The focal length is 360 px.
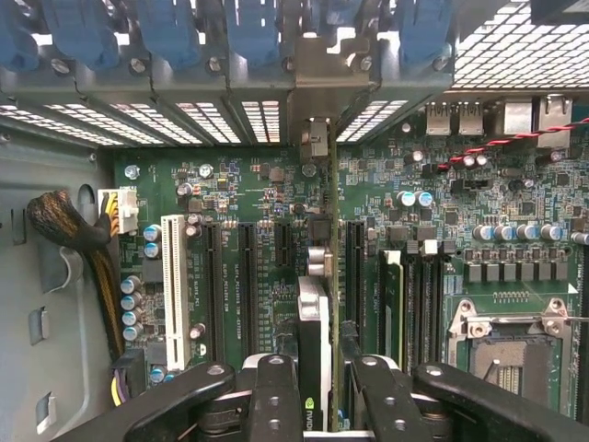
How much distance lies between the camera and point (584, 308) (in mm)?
217

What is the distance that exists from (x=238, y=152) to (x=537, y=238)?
0.600ft

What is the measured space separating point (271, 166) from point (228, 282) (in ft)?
0.23

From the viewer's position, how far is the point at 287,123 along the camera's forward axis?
0.477 feet

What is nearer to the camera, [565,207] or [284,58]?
[284,58]

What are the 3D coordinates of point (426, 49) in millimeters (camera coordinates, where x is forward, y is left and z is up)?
(89, -33, 44)

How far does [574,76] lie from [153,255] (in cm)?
22.1

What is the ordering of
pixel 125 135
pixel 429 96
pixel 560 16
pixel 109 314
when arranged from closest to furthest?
pixel 560 16 < pixel 429 96 < pixel 125 135 < pixel 109 314

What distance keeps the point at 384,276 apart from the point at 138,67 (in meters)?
0.16

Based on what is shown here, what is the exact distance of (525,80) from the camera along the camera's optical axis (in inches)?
6.31

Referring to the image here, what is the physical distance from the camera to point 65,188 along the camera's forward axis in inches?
6.74

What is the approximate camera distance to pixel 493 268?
207mm

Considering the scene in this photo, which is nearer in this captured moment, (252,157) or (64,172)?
(64,172)

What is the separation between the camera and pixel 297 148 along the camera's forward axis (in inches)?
8.12

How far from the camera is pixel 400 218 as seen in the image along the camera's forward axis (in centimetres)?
21.1

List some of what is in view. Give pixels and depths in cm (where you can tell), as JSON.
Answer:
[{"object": "CPU socket", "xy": [515, 354], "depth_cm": 21.6}, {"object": "gpu", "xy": [313, 318]}]

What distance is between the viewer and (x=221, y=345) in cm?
21.2

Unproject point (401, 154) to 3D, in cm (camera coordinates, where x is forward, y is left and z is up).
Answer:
(20.8, -6.2, 4.1)
